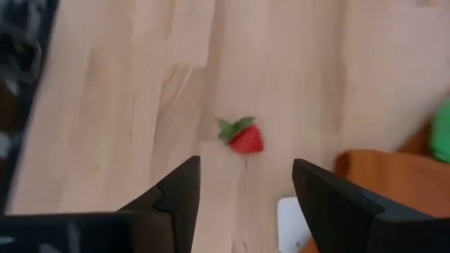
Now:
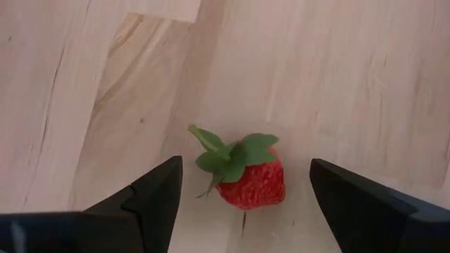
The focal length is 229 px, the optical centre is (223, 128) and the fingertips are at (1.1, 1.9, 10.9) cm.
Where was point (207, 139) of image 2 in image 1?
[221, 123]
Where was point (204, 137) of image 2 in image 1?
[221, 121]
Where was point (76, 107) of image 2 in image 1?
[147, 116]
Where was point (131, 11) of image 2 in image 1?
[170, 64]
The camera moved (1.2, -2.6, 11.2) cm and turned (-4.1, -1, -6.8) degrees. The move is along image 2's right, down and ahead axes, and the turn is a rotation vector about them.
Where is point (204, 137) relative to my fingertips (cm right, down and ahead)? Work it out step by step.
In image 1: (221, 121)
Lens distortion: small
Corrected for the turn = (221, 121) rotated by (4.1, 1, 6.8) degrees = (227, 105)
Parallax in y = 105 - 137 = -32 px
Pixels from centre = 105 - 128 = -23 px
Depth = (focal length * move down - pixels from centre * move ahead) / parallax = (229 * (-2.6) - (-23) * 11.2) / (-32) = (-595.4 - (-257.6)) / (-32) = -337.8 / (-32) = 10.6 cm
Right of the camera = (x - centre x) * depth / focal length = (204 - 223) * 10.6 / 229 = -0.9 cm
Down from the camera = (y - centre y) * depth / focal length = (137 - 128) * 10.6 / 229 = 0.4 cm
Offset = (right, down, depth) - fingertips = (-0.9, 0.4, 10.6) - (1.1, 1.9, 10.9) = (-2.0, -1.5, -0.3) cm
Between the fingers? maybe
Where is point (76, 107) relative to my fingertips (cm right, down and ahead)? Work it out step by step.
In image 1: (147, 116)
Lens distortion: small
Corrected for the turn = (147, 116) rotated by (4.1, 1, 6.8) degrees = (154, 91)
Parallax in x = 154 - 76 = 78 px
Pixels from centre = 154 - 223 = -69 px
Depth = (focal length * move right - pixels from centre * move ahead) / parallax = (229 * 1.2 - (-69) * 11.2) / 78 = (274.8 - (-772.8)) / 78 = 1047.6 / 78 = 13.4 cm
Right of the camera = (x - centre x) * depth / focal length = (76 - 223) * 13.4 / 229 = -8.6 cm
Down from the camera = (y - centre y) * depth / focal length = (107 - 128) * 13.4 / 229 = -1.2 cm
Offset = (right, down, depth) - fingertips = (-8.6, -1.2, 13.4) - (1.1, 1.9, 10.9) = (-9.7, -3.1, 2.5) cm
Between the fingers? no
